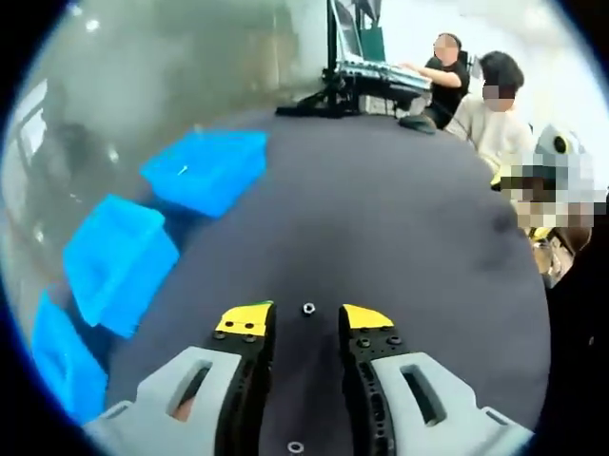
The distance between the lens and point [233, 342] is 65 millimeters.
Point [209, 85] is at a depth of 399 millimeters.
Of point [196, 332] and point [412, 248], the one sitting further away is point [412, 248].
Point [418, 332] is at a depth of 115 millimeters.
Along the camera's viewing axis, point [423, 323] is 120 millimeters out.
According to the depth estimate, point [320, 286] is 149 millimeters from the camera.
